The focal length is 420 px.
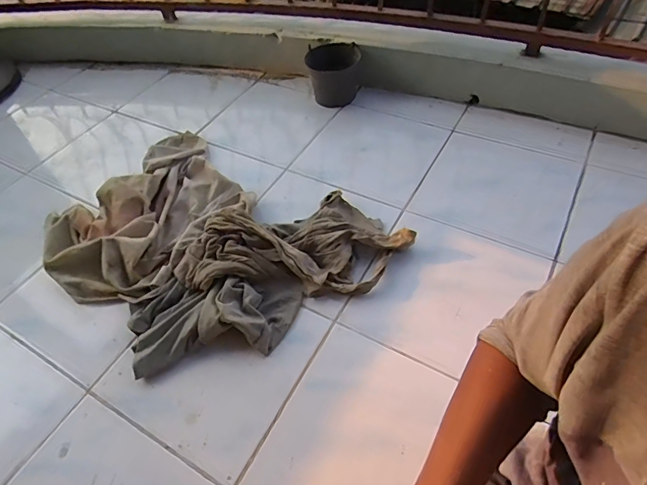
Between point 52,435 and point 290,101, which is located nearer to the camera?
point 52,435

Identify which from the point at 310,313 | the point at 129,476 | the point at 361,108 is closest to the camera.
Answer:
the point at 129,476

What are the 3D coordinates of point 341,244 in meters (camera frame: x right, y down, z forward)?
(0.034, 0.005, 0.792)

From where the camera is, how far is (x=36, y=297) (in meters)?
0.812

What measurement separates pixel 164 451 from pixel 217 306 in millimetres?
228

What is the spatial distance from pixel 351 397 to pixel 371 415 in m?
0.041

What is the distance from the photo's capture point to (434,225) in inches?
34.49

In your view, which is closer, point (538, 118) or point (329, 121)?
point (538, 118)

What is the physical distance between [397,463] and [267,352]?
10.47 inches

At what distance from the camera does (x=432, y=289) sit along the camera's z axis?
786mm

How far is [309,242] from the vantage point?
80.7cm

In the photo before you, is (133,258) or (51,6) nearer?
(133,258)

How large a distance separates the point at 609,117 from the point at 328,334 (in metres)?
0.885

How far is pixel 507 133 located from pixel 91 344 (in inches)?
40.05

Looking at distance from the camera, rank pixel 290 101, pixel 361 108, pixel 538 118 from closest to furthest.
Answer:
pixel 538 118, pixel 361 108, pixel 290 101

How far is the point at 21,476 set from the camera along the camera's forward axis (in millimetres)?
632

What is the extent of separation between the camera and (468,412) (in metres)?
0.360

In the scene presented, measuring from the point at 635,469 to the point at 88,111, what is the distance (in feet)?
6.337

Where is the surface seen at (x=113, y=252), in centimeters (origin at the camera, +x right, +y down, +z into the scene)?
(-39.4, 1.9, 79.1)

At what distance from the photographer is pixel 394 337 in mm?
717

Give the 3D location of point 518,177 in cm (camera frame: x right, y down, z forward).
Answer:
(47.1, -15.8, 101.6)

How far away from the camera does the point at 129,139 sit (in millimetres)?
1864

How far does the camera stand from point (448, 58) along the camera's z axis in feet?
3.525
